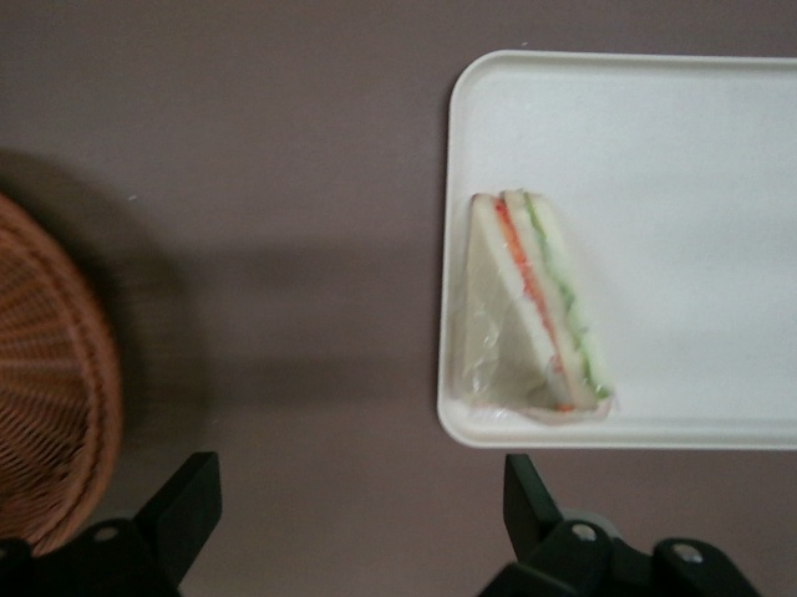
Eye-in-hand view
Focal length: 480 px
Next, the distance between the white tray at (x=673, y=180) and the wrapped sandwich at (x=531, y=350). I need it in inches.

6.6

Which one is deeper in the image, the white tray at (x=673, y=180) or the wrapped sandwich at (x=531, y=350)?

white tray

